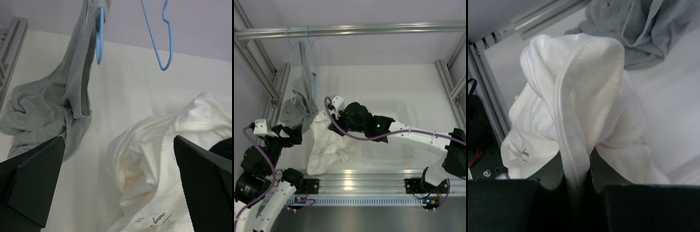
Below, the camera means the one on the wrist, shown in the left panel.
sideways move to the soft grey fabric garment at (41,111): Left: 7.3 in
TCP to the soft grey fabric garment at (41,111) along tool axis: 8.7 in
